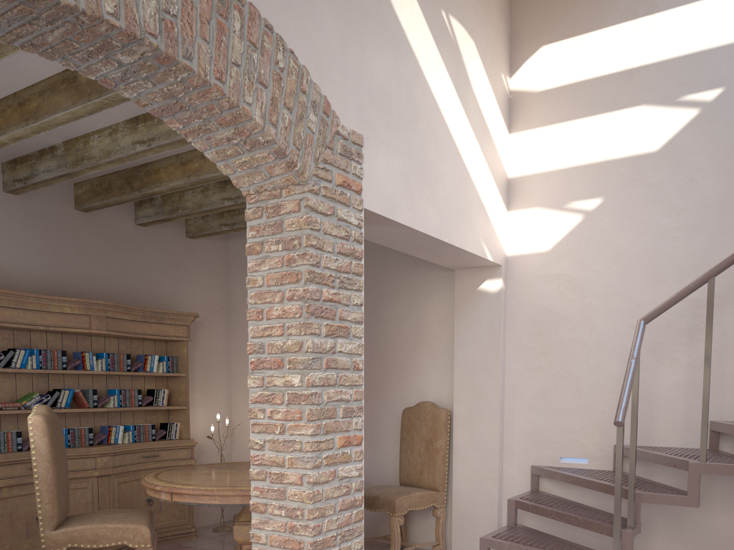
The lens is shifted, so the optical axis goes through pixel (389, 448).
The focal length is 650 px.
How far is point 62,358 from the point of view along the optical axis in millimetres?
4785

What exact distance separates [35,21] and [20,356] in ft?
9.80

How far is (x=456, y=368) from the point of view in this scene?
5037mm

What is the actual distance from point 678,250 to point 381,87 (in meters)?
2.18

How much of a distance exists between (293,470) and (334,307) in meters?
0.80

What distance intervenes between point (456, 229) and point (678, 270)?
1.48 m

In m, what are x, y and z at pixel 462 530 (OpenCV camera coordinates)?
(0.58, 0.64, 5.11)

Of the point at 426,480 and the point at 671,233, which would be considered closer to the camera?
the point at 671,233

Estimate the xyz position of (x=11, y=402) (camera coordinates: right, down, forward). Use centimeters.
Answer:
(-270, -33, 465)

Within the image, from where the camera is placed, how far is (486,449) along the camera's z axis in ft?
16.2

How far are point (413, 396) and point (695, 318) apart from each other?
2.16 metres

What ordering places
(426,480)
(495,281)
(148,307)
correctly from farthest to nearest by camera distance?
1. (148,307)
2. (426,480)
3. (495,281)

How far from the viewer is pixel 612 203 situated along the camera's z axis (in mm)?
4419

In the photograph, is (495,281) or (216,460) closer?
(495,281)

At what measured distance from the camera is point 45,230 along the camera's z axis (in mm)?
4836

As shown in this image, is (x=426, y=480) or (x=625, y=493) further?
(x=426, y=480)

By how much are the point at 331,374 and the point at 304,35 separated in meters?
1.48

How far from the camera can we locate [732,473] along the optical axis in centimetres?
333

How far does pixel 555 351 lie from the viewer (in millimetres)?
4703

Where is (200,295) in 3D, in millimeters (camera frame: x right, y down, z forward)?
(-1771, -1438, 6099)

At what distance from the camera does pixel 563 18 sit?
4.50 m

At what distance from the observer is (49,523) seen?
3633 mm

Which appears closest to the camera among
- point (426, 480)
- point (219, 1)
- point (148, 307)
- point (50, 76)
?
point (219, 1)
